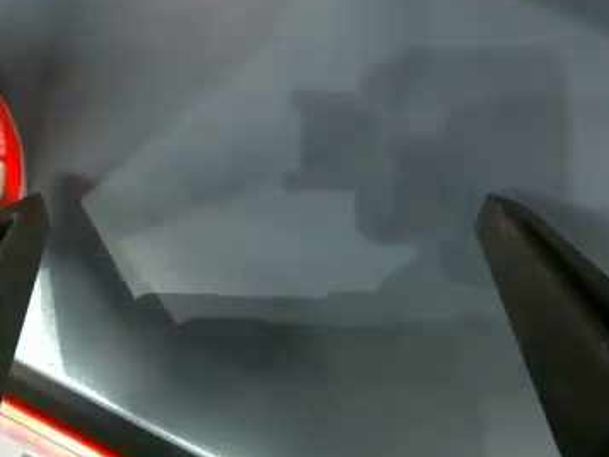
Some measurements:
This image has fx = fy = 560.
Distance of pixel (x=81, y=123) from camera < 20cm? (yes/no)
yes

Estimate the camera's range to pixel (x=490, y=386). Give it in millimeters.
Maybe 139mm.

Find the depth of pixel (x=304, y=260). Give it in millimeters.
It's 137mm away.

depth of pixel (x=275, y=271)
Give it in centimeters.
Close to 13.6cm.

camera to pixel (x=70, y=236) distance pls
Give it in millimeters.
I'd estimate 130mm.

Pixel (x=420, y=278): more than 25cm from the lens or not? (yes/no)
no

